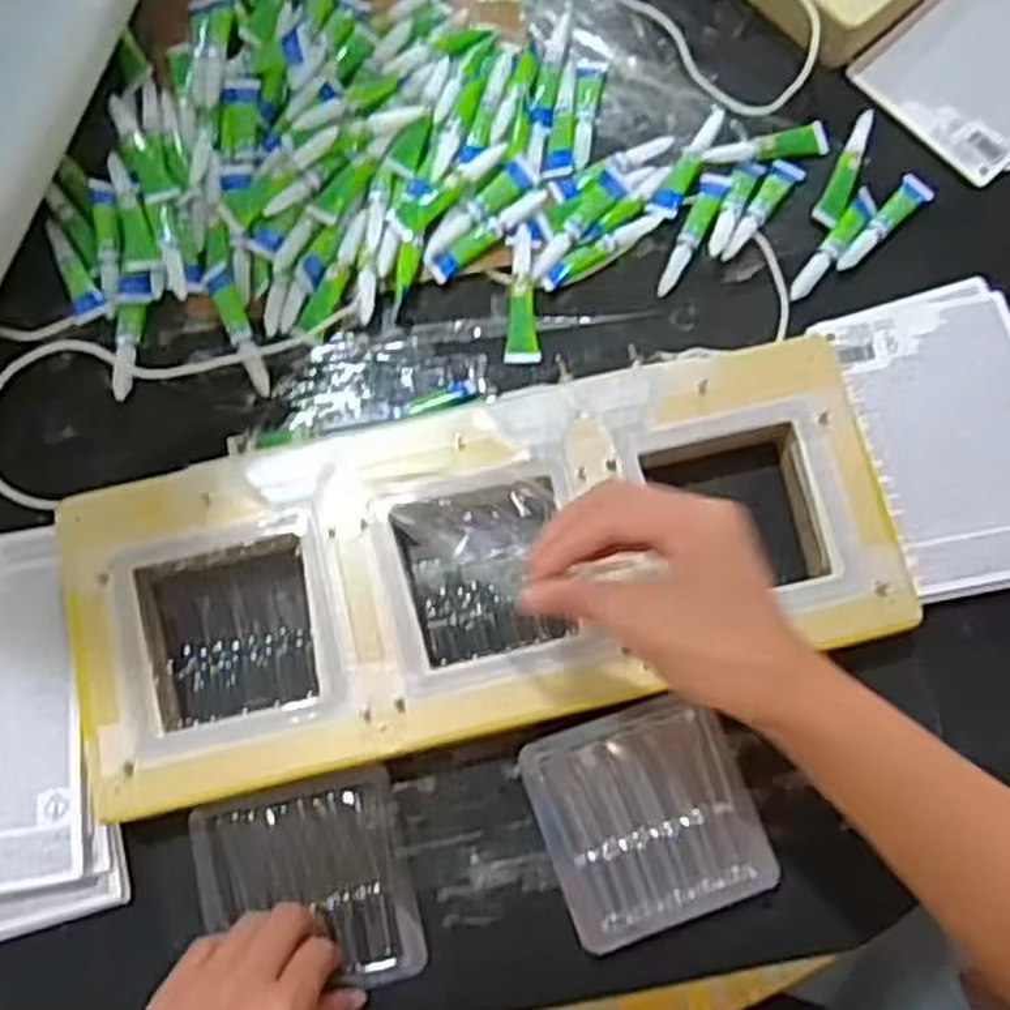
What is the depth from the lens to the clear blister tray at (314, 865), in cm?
48.8
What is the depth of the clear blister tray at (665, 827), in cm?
50.0
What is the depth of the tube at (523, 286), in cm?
57.7
